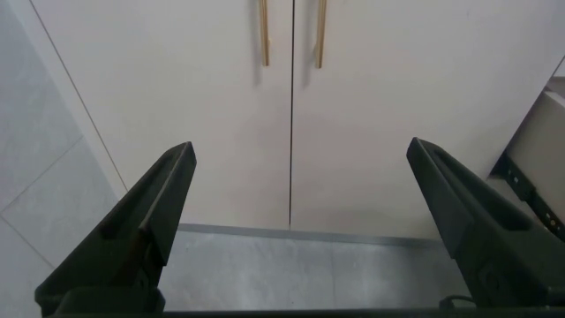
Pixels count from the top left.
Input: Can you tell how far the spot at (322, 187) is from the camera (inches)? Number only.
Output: 26.0
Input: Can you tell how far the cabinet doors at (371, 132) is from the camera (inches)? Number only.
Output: 21.7
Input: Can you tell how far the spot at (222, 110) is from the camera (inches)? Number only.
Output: 20.9
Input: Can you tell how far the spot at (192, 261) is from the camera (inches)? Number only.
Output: 32.9
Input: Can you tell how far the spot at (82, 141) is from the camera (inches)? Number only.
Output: 23.0
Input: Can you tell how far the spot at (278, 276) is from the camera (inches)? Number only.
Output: 31.7
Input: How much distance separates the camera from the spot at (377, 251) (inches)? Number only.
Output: 33.7
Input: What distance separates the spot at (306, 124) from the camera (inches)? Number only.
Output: 21.5
